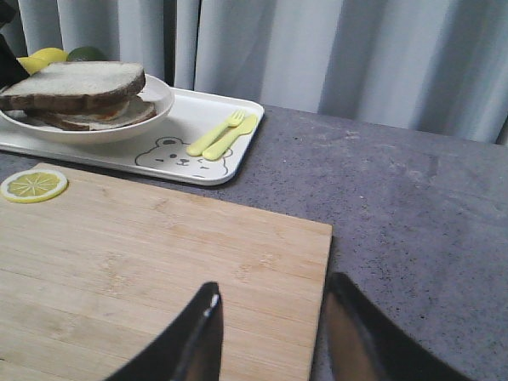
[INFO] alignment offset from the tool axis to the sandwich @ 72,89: Left 22.3 cm and up 1.6 cm.
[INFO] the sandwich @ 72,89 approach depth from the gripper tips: 37.8 cm.
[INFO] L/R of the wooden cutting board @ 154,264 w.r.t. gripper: Left.
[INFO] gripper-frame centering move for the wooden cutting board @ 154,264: Left 10.1 cm and down 10.7 cm.
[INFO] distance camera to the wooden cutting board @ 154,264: 35.1 cm.
